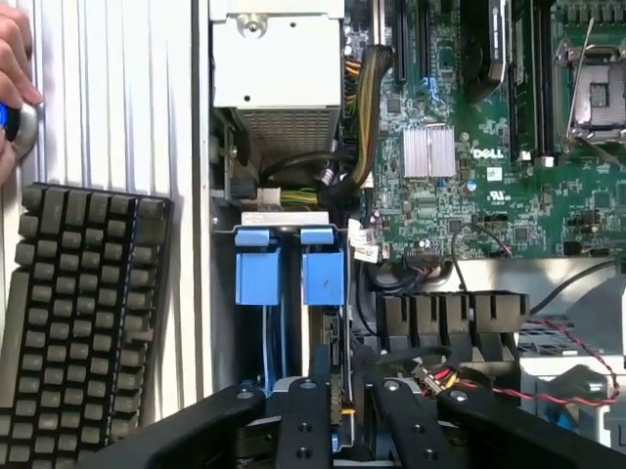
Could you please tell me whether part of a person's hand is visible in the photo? Yes, part of a hand is visible at the upper left edge.
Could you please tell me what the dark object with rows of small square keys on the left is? It is a computer keyboard.
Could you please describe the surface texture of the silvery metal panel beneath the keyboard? The panel has raised parallel ridges running along it.
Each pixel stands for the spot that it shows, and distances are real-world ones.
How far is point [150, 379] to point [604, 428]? ~33 centimeters.
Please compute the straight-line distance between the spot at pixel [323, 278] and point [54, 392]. ~28 centimeters.
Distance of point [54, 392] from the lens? ~32 centimeters.
